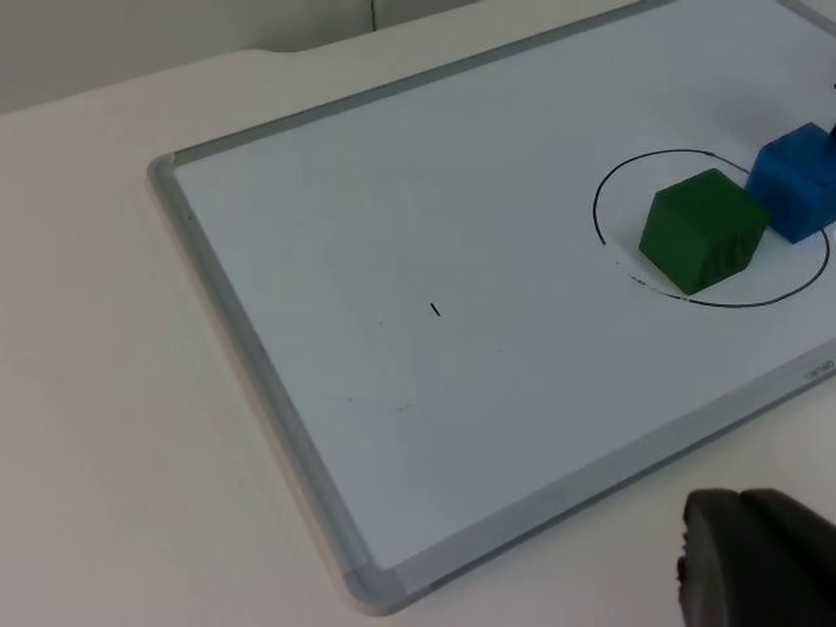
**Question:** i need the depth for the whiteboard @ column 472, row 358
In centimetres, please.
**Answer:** 48.2 centimeters

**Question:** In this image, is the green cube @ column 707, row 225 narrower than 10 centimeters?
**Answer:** yes

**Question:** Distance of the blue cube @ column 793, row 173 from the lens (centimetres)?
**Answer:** 50.2 centimeters

